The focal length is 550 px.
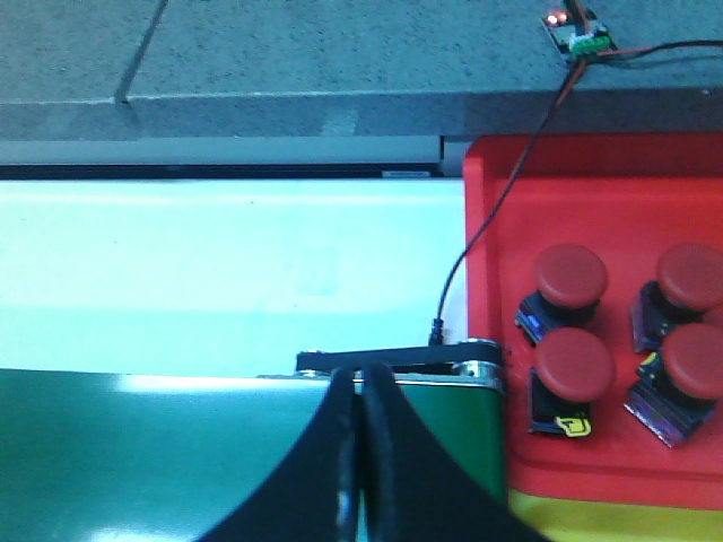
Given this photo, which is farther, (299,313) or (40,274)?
(40,274)

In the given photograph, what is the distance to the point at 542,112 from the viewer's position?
366 millimetres

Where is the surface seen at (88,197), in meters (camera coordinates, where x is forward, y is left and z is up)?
(0.481, 0.231, 0.052)

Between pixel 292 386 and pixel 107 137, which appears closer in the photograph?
pixel 292 386

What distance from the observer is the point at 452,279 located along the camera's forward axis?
1.290 ft

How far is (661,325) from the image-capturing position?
313 mm

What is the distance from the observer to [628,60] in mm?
355

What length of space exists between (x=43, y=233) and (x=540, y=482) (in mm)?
419

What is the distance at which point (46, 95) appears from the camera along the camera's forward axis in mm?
404

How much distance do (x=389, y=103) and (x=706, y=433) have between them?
0.899ft

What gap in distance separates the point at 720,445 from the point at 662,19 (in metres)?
0.271

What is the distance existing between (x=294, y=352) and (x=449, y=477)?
314 mm

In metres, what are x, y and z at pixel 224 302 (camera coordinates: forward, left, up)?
(0.408, 0.098, -0.032)

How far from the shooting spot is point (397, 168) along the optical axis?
458mm

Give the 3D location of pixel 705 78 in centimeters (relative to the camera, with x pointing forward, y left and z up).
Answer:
(34.1, -21.1, 10.9)

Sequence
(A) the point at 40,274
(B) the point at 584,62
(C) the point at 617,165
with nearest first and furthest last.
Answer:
(B) the point at 584,62 < (C) the point at 617,165 < (A) the point at 40,274

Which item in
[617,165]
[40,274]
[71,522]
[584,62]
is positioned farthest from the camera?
[40,274]

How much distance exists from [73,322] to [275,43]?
253mm

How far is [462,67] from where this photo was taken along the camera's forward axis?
0.372m

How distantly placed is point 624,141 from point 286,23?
26.0 centimetres

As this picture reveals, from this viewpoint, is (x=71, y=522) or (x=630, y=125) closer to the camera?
(x=71, y=522)

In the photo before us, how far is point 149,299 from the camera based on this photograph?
16.41 inches

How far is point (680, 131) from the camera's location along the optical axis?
379mm
